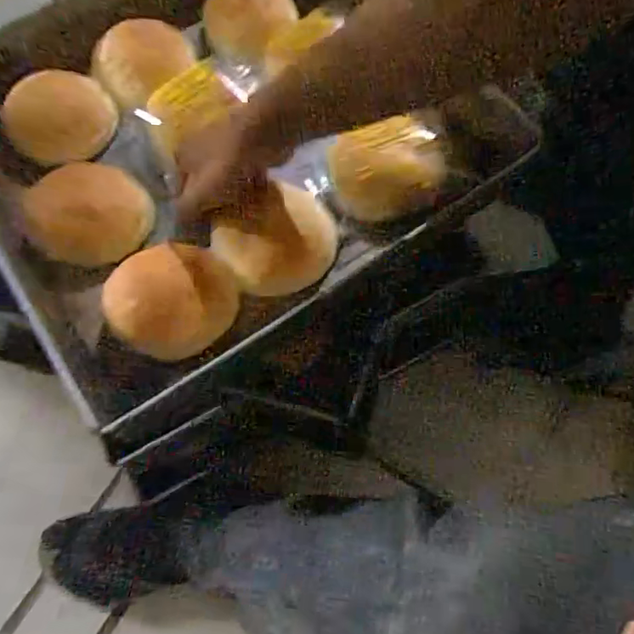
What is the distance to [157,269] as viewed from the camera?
0.442 m

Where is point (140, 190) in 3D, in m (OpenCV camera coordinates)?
(-0.163, -0.117, 0.517)

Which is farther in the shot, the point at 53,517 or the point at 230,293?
the point at 53,517

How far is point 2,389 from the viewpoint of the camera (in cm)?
89.0

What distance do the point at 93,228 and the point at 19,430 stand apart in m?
0.528

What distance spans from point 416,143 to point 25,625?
0.654 metres

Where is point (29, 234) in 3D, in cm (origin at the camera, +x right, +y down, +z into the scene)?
(-24.4, -7.0, 47.4)

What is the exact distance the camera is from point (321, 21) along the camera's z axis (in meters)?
0.542

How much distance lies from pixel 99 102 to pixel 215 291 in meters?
0.250

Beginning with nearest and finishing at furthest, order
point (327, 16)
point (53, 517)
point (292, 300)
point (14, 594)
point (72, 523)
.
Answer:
point (292, 300) < point (327, 16) < point (72, 523) < point (14, 594) < point (53, 517)

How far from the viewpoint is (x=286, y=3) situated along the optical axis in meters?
0.570

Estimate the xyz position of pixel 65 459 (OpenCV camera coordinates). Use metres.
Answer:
(-0.396, 0.224, 0.882)

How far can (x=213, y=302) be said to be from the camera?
449 mm

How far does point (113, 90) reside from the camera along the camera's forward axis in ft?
1.805

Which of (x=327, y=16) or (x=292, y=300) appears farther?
(x=327, y=16)

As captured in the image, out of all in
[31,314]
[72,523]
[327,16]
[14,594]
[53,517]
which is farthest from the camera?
[53,517]

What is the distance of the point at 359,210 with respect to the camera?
485 mm

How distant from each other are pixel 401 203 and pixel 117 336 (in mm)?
259

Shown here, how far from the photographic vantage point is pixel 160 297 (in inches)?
17.23

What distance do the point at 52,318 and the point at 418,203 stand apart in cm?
30.9

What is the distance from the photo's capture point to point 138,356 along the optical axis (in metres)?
0.436

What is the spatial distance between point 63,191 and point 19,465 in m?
0.540

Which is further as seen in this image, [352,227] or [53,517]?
[53,517]
